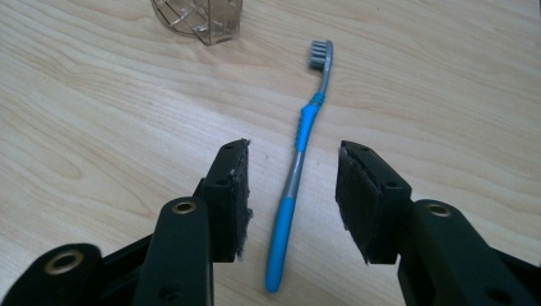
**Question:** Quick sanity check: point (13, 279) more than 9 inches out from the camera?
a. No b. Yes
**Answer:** a. No

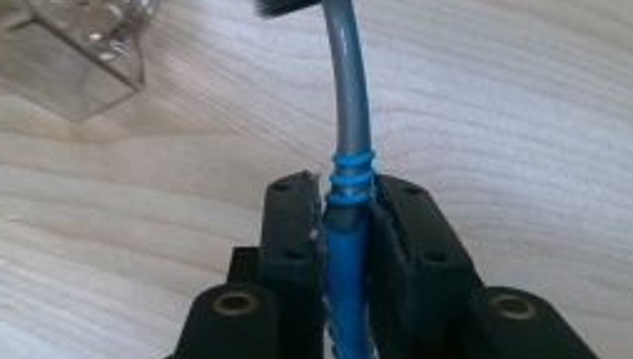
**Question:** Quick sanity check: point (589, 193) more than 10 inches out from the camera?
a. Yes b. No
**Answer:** b. No

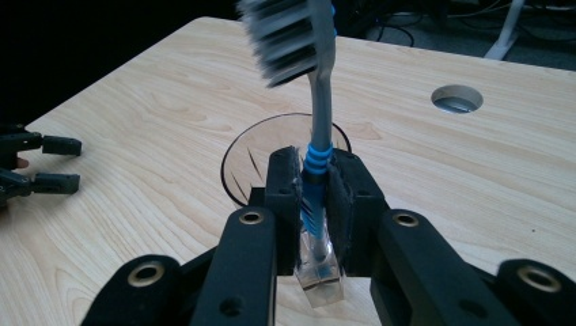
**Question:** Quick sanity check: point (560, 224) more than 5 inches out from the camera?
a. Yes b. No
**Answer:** a. Yes

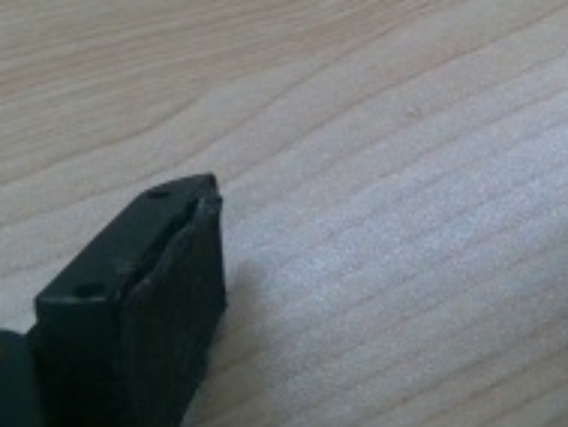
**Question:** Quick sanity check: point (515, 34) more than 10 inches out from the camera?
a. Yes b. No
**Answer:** b. No

